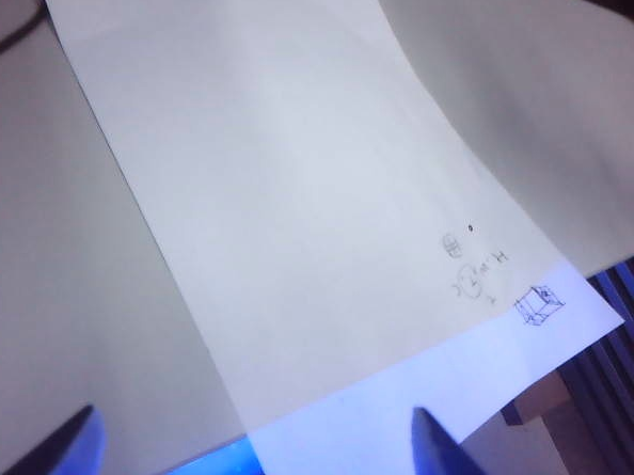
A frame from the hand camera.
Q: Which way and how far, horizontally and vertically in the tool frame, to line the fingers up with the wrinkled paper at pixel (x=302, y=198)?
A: right 0.8 cm / down 3.4 cm
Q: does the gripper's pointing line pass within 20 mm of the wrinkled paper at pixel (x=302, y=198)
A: nope
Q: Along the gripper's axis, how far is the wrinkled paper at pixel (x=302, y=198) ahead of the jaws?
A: 16.4 cm
